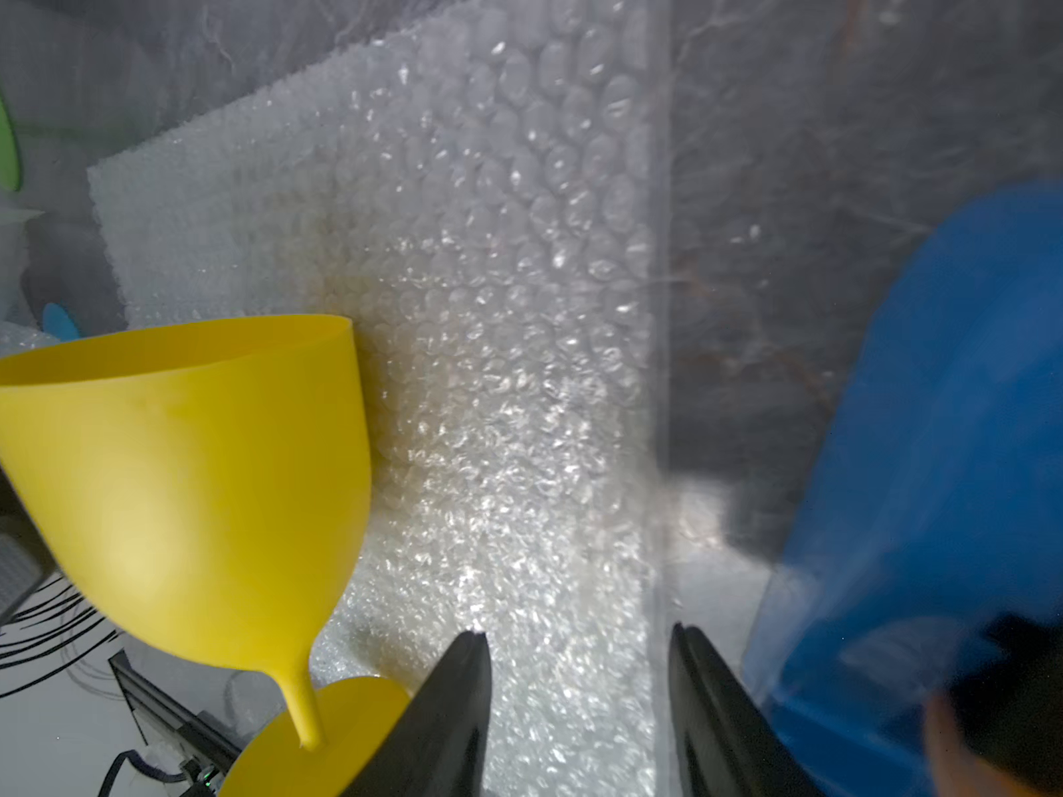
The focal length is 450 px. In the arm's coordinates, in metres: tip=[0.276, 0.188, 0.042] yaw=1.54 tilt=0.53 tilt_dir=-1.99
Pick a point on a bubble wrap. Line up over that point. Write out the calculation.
Bubble wrap: pixel (426, 189)
Where the gripper would land: (642, 558)
Gap right in the picture ≈ -0.068 m
Gap up in the picture ≈ 0.093 m
Picture right, in the arm's axes = (cos(yaw), sin(yaw)) = (cos(1.54), sin(1.54)) = (0.031, 1.000)
Picture up, in the arm's axes = (-sin(yaw), cos(yaw)) = (-1.000, 0.031)
Move = gap right × picture right + gap up × picture up = -0.068 × (0.031, 1.000) + 0.093 × (-1.000, 0.031) = (-0.095, -0.065) m
Target = tip + move = (0.276, 0.188) + (-0.095, -0.065) = (0.181, 0.123) m
Length of the move = √((-0.095)² + (-0.065)²) = 0.115 m
Lined up before moving (within 0.02 m)? 0.115 ≥ 0.02, so no
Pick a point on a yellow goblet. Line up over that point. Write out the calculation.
Yellow goblet: pixel (182, 449)
Where the gripper would land: (642, 558)
Gap right in the picture ≈ -0.093 m
Gap up in the picture ≈ 0.034 m
Picture right, in the arm's axes = (cos(yaw), sin(yaw)) = (cos(1.54), sin(1.54)) = (0.031, 1.000)
Picture up, in the arm's axes = (-sin(yaw), cos(yaw)) = (-1.000, 0.031)
Move = gap right × picture right + gap up × picture up = -0.093 × (0.031, 1.000) + 0.034 × (-1.000, 0.031) = (-0.037, -0.092) m
Target = tip + move = (0.276, 0.188) + (-0.037, -0.092) = (0.239, 0.096) m
Length of the move = √((-0.037)² + (-0.092)²) = 0.099 m
Lined up before moving (within 0.02 m)? 0.099 ≥ 0.02, so no
